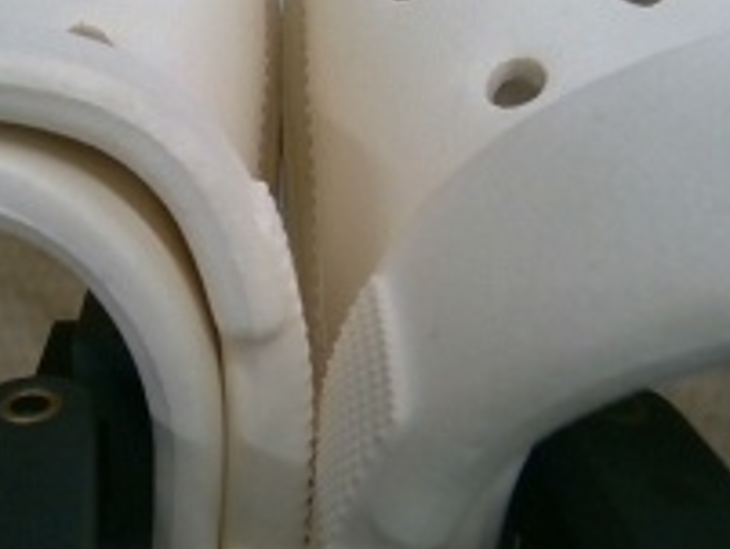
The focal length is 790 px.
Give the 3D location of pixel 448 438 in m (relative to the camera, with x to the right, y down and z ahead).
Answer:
(0.006, 0.013, 0.067)

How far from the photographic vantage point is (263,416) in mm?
76

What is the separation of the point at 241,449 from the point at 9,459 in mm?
22

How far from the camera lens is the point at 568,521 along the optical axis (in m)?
0.07

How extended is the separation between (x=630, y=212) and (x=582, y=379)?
0.52 inches

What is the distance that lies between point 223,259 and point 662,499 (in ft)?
0.13

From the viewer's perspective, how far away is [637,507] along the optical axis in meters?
0.07

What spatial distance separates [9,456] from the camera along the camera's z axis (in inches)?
2.51

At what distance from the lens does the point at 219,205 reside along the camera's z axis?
70 mm

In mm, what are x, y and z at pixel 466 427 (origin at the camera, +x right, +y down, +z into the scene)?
(8, 12, 67)

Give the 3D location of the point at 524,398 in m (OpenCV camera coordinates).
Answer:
(0.012, 0.009, 0.065)

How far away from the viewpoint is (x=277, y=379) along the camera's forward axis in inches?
2.98

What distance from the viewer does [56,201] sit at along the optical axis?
65 mm

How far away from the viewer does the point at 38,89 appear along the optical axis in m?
0.06

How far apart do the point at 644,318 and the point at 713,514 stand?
17 mm

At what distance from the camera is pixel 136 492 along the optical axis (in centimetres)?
7.7
